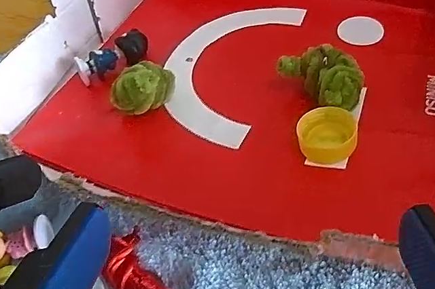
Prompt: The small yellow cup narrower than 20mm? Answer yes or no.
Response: No

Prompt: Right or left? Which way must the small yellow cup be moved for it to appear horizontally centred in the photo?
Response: Left

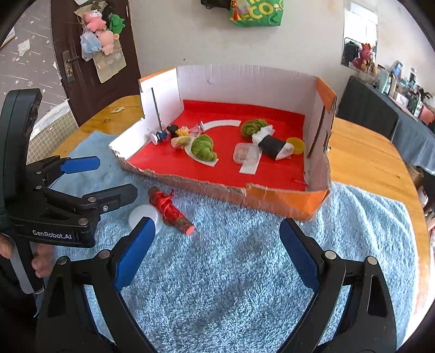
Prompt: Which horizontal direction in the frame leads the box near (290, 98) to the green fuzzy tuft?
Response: Left

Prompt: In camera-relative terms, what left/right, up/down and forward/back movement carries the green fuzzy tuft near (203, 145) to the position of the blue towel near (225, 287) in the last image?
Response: 26mm right, 138mm down and 100mm back

